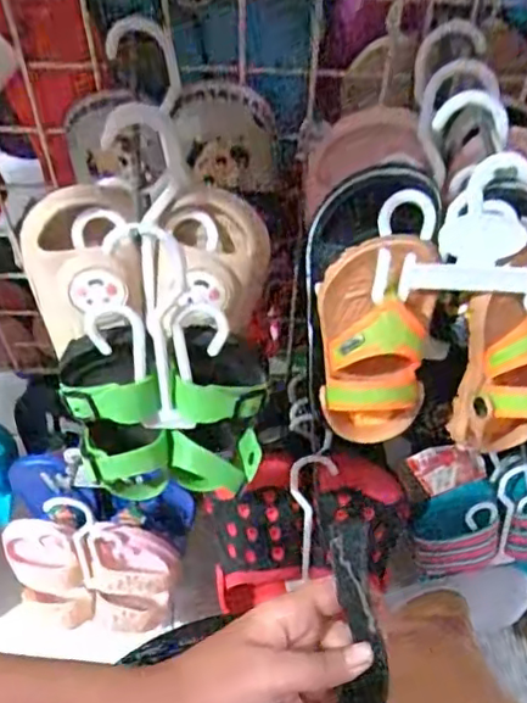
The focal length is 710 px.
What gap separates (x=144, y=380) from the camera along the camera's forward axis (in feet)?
1.578

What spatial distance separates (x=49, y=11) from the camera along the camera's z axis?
0.544 m

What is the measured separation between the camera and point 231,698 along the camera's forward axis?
293 mm

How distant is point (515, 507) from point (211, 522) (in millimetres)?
338

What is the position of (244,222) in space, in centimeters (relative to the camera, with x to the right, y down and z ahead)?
(-1.3, -8.0, 51.1)

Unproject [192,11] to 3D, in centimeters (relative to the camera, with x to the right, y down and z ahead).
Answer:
(-4.5, -20.9, 52.2)

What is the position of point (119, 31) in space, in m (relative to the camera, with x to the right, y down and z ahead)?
(-0.092, -0.195, 0.516)

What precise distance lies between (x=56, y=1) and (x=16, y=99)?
0.237ft

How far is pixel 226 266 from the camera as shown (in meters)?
0.508

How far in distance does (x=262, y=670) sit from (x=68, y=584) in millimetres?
535

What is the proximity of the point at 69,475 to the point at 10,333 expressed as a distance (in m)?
0.171

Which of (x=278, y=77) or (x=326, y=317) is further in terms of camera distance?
(x=278, y=77)

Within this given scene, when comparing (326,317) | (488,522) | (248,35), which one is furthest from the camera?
(488,522)

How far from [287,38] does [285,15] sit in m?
0.014

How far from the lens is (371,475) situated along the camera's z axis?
27.45 inches

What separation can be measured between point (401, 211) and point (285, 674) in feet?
0.981

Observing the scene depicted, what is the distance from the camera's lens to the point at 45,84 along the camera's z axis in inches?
22.79

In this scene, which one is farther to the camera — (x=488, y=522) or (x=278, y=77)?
(x=488, y=522)

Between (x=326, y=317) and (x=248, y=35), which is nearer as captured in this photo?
(x=326, y=317)

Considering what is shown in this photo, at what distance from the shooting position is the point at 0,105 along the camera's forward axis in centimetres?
58.0

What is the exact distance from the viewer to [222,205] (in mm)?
503

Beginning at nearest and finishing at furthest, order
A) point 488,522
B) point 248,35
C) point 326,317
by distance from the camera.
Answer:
point 326,317 → point 248,35 → point 488,522

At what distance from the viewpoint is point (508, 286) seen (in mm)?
435
